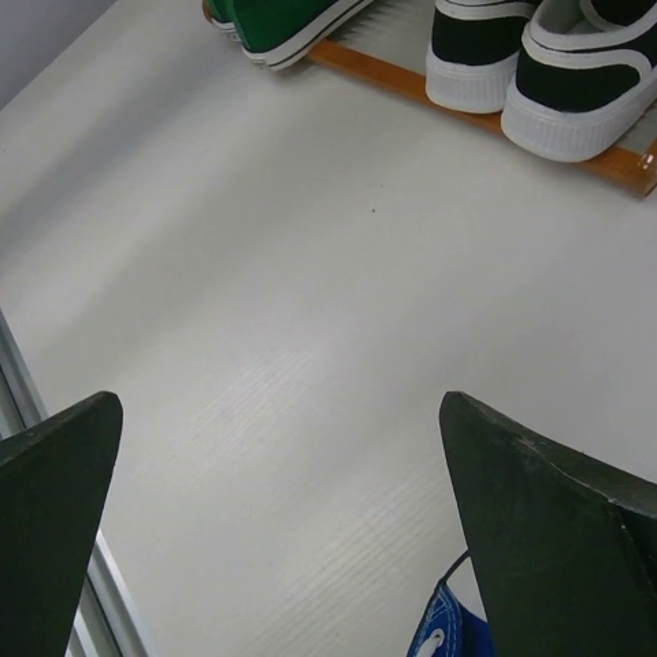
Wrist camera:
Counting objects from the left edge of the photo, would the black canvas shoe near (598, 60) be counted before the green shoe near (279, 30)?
no

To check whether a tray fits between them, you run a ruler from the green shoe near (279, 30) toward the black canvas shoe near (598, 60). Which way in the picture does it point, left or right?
right

